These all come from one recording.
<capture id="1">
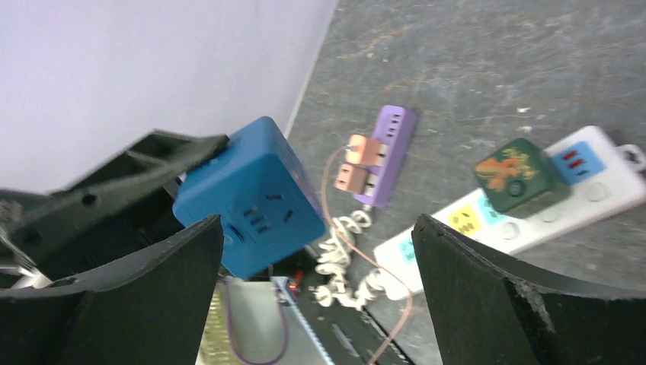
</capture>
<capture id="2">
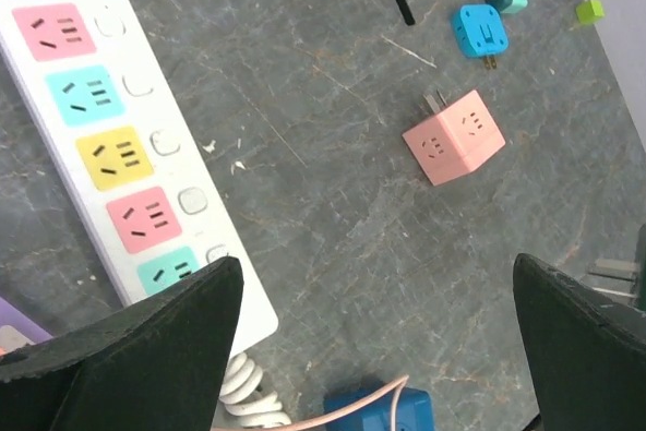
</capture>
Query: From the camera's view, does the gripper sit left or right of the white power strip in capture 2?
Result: right
